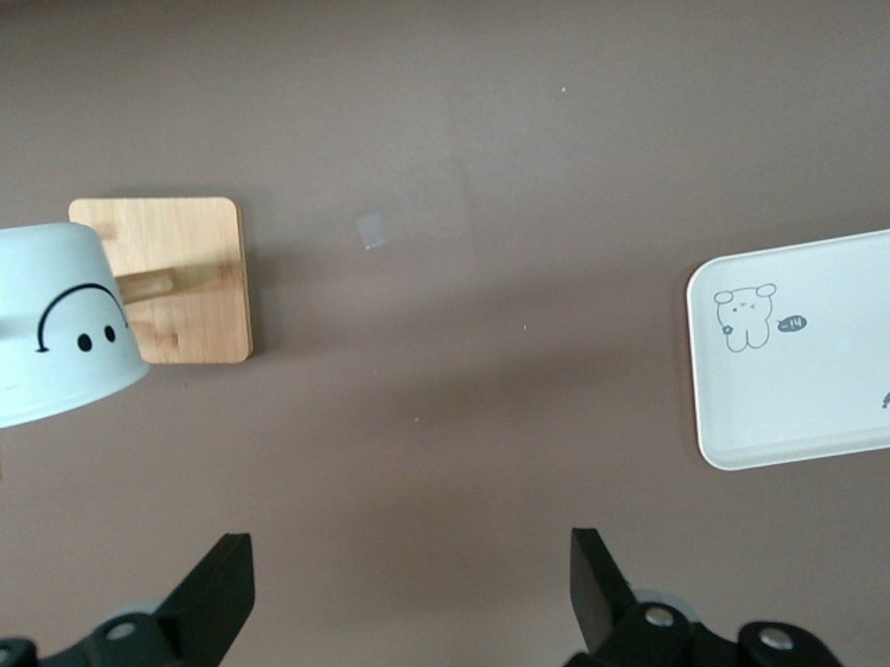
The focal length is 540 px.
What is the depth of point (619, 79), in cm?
47.9
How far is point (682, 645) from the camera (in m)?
0.096
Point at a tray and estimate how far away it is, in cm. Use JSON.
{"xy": [789, 323], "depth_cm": 52.1}
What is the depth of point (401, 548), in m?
0.582
